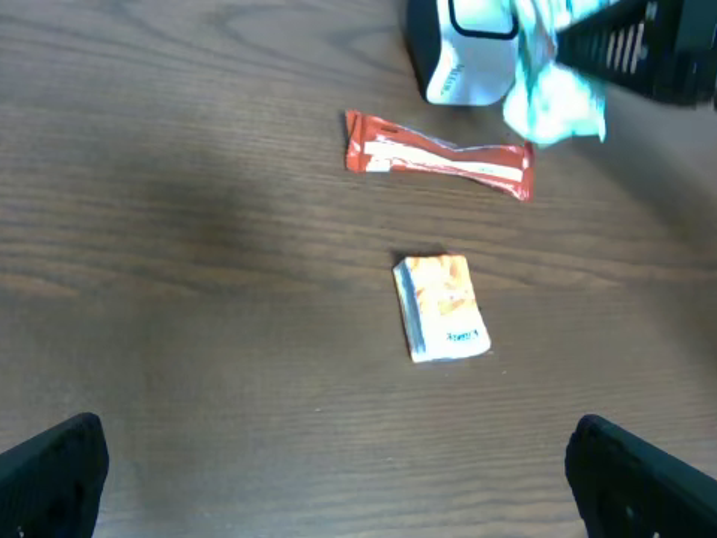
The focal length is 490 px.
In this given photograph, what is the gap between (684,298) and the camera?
0.469 metres

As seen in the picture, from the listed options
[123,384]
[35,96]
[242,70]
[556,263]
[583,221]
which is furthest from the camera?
[583,221]

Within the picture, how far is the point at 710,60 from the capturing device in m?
0.234

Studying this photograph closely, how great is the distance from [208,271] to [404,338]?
14.8 centimetres

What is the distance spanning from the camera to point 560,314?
0.414m

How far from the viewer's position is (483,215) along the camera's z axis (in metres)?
0.427

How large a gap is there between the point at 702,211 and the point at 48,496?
0.621 meters

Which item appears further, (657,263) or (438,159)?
(657,263)

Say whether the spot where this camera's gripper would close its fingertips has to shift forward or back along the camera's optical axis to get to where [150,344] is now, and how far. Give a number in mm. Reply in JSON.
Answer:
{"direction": "forward", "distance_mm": 204}

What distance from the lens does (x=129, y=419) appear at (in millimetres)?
280

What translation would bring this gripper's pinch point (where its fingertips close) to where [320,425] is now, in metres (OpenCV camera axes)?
(-0.020, 0.068, 0.221)

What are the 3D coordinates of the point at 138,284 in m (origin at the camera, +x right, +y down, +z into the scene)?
(-0.144, 0.010, 0.310)

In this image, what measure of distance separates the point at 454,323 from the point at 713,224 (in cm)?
36.8

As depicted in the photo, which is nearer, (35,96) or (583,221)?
(35,96)

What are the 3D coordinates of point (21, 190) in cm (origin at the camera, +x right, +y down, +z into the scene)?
(-22.2, -5.2, 30.7)

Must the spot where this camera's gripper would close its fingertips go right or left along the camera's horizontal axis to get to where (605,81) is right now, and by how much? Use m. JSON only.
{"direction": "right", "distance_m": 0.142}

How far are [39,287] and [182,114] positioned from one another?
16.4 cm

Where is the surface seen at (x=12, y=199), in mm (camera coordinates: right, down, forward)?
(-225, -45, 303)

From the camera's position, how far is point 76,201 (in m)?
0.317

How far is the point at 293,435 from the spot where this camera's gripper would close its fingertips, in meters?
0.227

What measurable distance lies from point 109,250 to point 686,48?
0.341 meters

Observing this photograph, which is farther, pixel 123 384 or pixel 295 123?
pixel 295 123

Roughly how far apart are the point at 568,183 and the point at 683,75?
24.3 cm

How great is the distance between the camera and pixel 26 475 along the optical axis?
69 mm

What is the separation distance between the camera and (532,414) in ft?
1.213

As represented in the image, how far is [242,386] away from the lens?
1.012 feet

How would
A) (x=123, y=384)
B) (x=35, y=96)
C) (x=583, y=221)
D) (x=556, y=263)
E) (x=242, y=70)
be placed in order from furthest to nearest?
1. (x=583, y=221)
2. (x=556, y=263)
3. (x=242, y=70)
4. (x=35, y=96)
5. (x=123, y=384)
